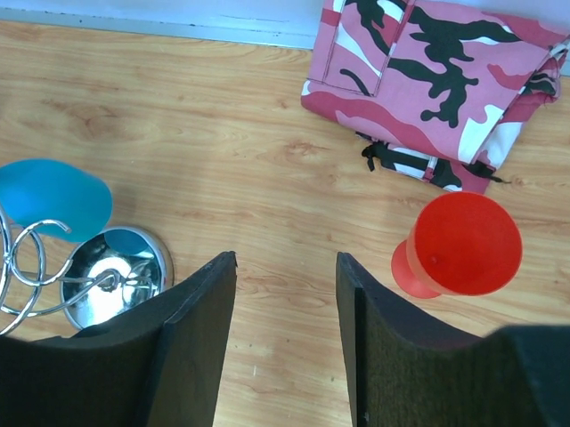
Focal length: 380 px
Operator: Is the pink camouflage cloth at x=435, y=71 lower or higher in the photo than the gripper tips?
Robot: The pink camouflage cloth at x=435, y=71 is higher in the photo.
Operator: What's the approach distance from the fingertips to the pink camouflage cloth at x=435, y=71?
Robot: The gripper's remaining advance to be level with the pink camouflage cloth at x=435, y=71 is 0.311 metres.
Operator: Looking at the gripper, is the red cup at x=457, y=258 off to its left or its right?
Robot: In this image, the red cup at x=457, y=258 sits on the gripper's right.
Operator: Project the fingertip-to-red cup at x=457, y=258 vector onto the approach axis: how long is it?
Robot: The fingertips would draw level with the red cup at x=457, y=258 after a forward move of 0.124 metres.
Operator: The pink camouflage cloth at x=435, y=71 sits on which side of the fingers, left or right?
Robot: With respect to the fingers, the pink camouflage cloth at x=435, y=71 is located on the right.
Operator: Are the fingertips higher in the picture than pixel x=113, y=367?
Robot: Yes.
